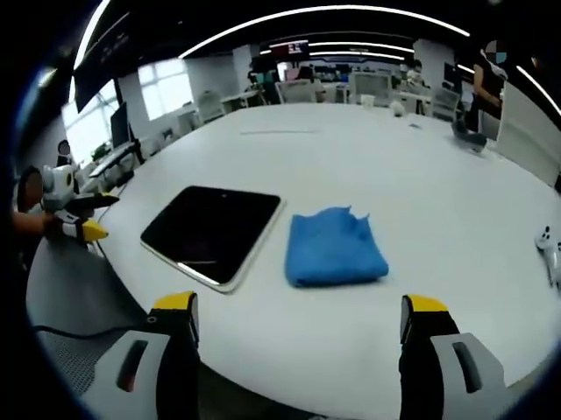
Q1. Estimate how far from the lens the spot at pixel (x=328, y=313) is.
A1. around 15.1 centimeters

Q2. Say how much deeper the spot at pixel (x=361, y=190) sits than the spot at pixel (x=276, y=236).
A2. around 5.3 centimeters

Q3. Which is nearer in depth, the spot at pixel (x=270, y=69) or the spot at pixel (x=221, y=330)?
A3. the spot at pixel (x=221, y=330)

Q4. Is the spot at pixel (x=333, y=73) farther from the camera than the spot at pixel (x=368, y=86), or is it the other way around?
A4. the spot at pixel (x=333, y=73)

